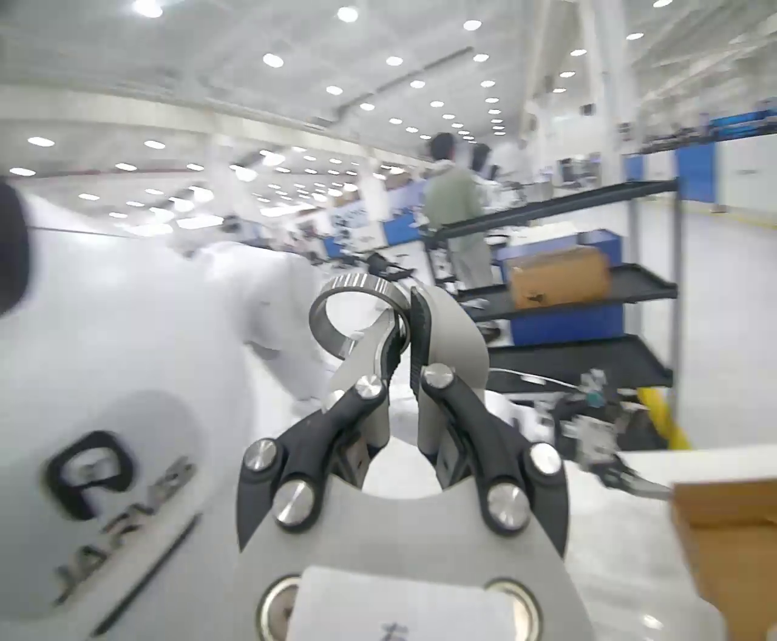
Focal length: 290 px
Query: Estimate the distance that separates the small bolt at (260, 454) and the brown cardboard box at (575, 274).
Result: Roughly 44.1 in
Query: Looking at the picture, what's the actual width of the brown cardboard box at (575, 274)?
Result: Roughly 7.4 in
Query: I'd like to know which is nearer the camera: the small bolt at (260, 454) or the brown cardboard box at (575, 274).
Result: The small bolt
